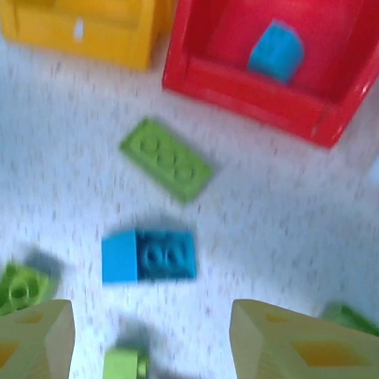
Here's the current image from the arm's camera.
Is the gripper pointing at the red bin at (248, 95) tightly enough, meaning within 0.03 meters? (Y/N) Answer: N
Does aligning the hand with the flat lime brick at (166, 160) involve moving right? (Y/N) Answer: Y
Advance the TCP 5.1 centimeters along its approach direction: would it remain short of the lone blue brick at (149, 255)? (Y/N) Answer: Y
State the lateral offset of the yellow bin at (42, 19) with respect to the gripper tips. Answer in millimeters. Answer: 78 millimeters left, approximately.
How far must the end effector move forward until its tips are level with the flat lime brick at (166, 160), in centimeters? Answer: 17.1 centimeters.
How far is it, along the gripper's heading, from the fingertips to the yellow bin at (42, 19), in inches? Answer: About 8.7 inches, forward only.
